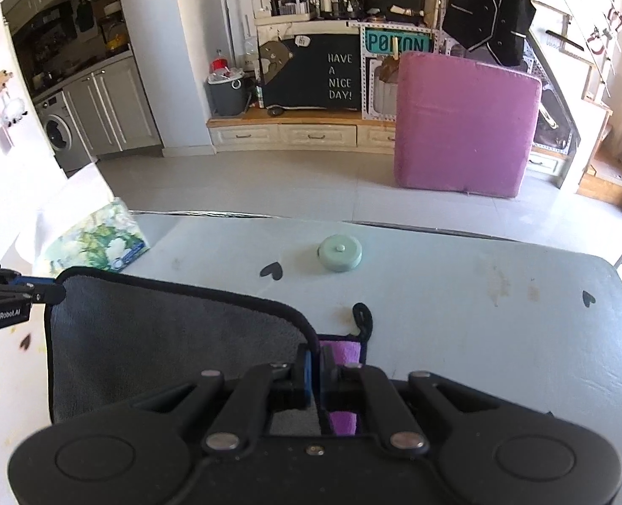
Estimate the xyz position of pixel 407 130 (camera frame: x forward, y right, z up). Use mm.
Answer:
(1421, 472, 610)

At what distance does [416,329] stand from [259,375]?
0.816ft

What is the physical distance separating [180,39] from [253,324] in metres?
2.005

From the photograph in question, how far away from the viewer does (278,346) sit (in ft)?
0.501

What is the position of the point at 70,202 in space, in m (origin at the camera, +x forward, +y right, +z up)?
(0.331, -0.327, 0.074)

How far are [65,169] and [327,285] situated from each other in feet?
10.659

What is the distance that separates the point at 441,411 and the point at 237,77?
2103mm

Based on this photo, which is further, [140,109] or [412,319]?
[140,109]

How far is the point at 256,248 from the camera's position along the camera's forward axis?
0.393 metres

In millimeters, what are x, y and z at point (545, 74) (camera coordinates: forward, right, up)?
(1140, 1257, 1004)

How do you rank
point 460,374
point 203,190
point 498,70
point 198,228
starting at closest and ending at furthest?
1. point 460,374
2. point 198,228
3. point 498,70
4. point 203,190

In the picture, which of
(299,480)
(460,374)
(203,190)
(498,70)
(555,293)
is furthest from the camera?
(203,190)

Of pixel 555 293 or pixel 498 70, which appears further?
pixel 498 70

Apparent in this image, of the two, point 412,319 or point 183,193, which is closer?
point 412,319

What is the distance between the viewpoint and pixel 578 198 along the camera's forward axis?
1.546 m

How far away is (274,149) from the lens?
77.81 inches

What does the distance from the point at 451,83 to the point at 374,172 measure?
2.252 feet

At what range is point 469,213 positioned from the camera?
1.475m

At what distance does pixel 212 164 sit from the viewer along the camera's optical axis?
6.410ft

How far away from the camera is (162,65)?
159.4 cm

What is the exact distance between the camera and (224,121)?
1.887 m

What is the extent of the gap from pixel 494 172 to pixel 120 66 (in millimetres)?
2483

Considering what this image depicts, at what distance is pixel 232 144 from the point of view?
1992 mm
